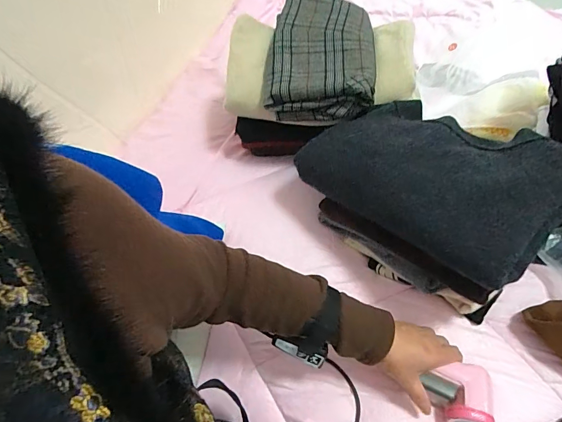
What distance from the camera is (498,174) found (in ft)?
1.477

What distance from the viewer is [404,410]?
0.469 meters

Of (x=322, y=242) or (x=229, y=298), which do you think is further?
(x=322, y=242)

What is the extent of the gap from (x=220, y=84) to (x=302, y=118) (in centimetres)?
37.0

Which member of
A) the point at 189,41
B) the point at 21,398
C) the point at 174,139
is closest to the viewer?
the point at 21,398

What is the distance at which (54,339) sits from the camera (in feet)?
0.435

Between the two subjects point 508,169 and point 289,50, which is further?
point 289,50

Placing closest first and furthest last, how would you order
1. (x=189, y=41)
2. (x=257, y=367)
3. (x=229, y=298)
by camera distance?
(x=229, y=298)
(x=257, y=367)
(x=189, y=41)

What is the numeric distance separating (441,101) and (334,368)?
623 millimetres

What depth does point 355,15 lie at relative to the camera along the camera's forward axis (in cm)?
68.7

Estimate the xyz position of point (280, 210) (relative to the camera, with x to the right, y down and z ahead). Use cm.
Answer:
(0.2, -0.1, 68.7)

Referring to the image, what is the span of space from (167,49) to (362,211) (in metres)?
0.800

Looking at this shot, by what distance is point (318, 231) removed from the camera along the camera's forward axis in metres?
0.646

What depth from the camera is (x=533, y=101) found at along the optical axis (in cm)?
69.4

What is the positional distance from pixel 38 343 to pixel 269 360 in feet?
1.458

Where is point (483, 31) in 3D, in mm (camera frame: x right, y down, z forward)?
(586, -517, 1050)

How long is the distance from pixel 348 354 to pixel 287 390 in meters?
0.126

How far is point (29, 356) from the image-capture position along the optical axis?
129mm

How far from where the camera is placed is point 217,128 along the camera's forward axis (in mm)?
863

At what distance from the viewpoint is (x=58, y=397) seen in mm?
130

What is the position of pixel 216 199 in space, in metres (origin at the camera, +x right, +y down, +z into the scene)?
(-0.121, -0.022, 0.732)

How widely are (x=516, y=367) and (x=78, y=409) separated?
557 mm

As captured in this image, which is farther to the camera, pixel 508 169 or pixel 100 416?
pixel 508 169
